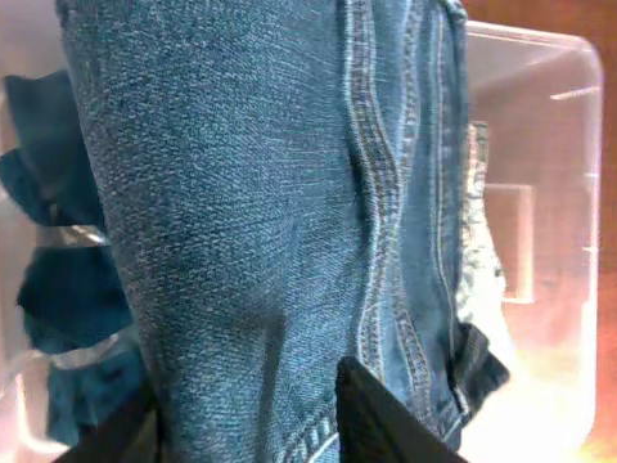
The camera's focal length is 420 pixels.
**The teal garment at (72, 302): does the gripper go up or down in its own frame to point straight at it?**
down

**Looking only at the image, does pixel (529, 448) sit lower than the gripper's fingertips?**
yep

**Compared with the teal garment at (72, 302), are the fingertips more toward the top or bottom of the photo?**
bottom

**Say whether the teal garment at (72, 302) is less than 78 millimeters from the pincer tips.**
nope

